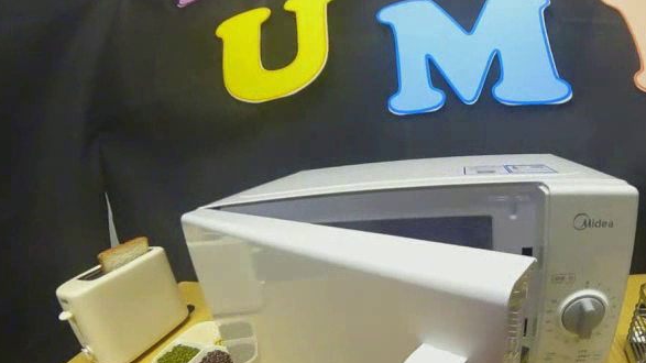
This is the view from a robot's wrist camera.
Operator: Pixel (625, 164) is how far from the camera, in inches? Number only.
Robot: 17.9
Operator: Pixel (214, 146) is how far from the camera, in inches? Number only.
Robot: 33.2
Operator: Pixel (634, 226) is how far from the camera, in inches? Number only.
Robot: 7.3
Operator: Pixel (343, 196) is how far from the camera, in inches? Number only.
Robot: 11.2
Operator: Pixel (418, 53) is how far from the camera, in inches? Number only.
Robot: 25.4
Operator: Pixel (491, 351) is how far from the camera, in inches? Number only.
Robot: 3.7
